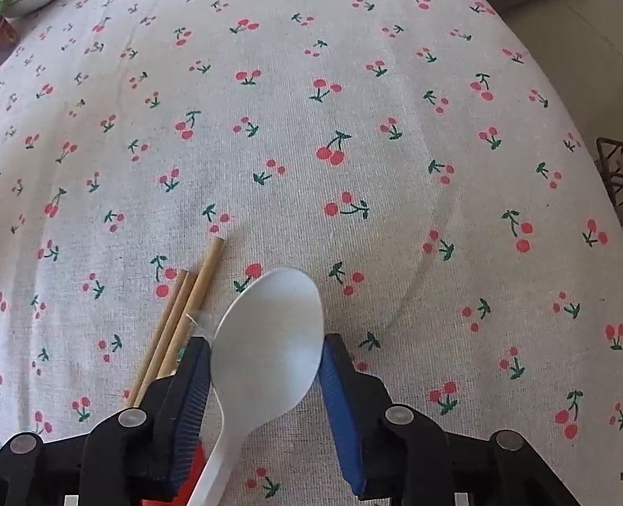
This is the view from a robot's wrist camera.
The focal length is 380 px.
Work out which of point <265, 64> and point <136, 263> is closer to the camera.
point <136, 263>
Let me check the distance from point <136, 263> to point <517, 290>. No need to be exact.
0.17 m
Tell me how far into the scene point <62, 178> sits, measured from the camera. No need to be exact.
0.19 m
Measure how far point <527, 119> and point <265, 64> are from each other. No need to be exact.
0.15 m
Would you say point <527, 119> is behind point <517, 290>, depth-wise, from the camera's view?
yes
Taking depth into account, what's the distance between point <325, 245> and point <62, 178>? No need to be exact.
0.16 m
Could you estimate how far point <499, 397> is from the camera? No need to be exact.
0.13 m
depth from camera for point <325, 245>
No need to be exact.
0.16 m
